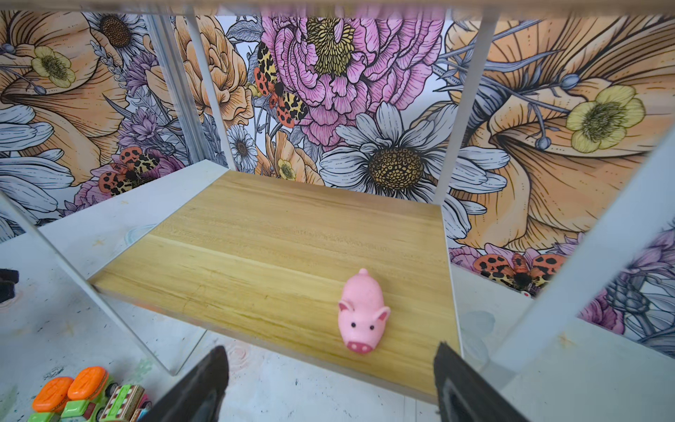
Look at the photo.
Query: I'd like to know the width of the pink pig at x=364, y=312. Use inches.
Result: Probably around 1.2 inches.
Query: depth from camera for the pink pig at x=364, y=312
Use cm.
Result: Roughly 14.8 centimeters from the viewpoint.
